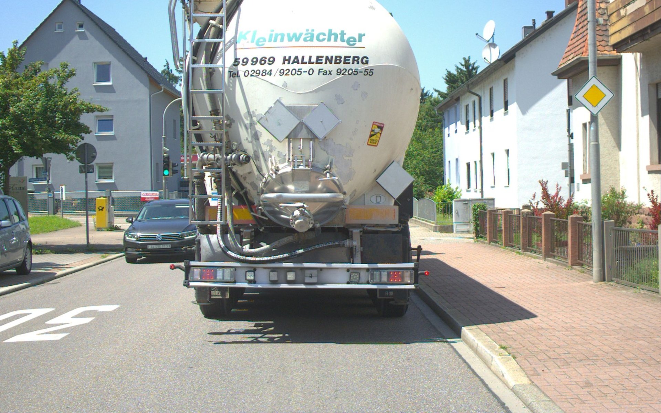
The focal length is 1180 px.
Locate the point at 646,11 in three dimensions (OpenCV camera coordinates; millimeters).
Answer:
(6258, -3732, 23184)

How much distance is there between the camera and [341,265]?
1200 cm

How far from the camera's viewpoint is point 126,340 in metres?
12.3

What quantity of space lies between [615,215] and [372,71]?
40.6ft

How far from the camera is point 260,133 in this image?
11.6m

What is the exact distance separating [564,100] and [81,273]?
22.9m

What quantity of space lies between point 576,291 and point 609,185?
39.9 feet

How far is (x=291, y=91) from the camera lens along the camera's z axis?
11.6m

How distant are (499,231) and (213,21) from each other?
17.7 m

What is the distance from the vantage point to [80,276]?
2380cm

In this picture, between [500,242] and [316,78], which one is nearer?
[316,78]

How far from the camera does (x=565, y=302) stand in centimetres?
1446

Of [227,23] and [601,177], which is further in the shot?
[601,177]

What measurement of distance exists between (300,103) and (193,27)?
149 centimetres

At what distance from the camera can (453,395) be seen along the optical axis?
9008mm

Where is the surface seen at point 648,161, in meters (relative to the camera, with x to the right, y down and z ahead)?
(7.00, -0.89, 25.76)

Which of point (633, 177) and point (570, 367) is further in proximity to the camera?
point (633, 177)

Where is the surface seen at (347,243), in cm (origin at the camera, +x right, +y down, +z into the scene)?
(20, 42, 1220)

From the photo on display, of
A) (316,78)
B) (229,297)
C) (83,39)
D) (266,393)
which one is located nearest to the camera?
(266,393)

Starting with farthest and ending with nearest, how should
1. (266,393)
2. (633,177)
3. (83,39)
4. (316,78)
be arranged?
(83,39) → (633,177) → (316,78) → (266,393)

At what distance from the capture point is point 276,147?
38.0ft

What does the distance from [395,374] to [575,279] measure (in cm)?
843

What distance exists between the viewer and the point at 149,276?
22.8m
